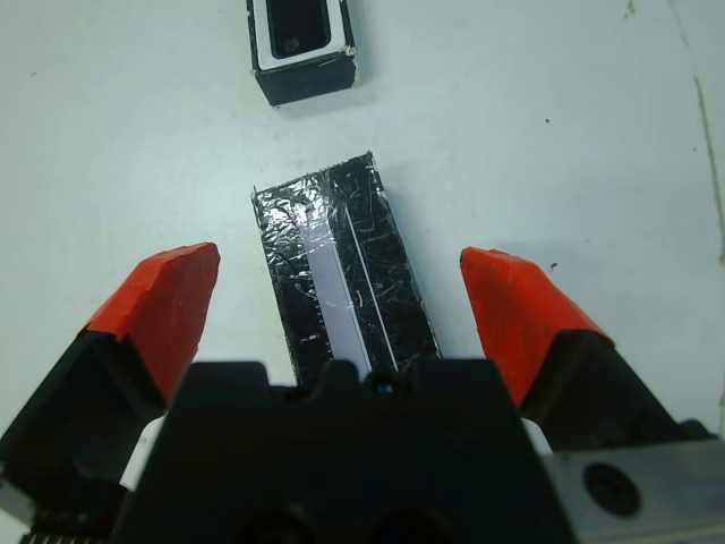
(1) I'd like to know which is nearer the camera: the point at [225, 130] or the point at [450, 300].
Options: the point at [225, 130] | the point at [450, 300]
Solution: the point at [450, 300]
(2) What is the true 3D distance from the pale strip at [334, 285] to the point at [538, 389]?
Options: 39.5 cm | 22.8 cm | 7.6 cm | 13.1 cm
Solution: 7.6 cm
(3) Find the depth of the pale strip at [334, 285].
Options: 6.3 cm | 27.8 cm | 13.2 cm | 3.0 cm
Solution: 13.2 cm
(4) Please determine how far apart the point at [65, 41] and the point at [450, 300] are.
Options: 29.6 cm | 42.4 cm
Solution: 29.6 cm
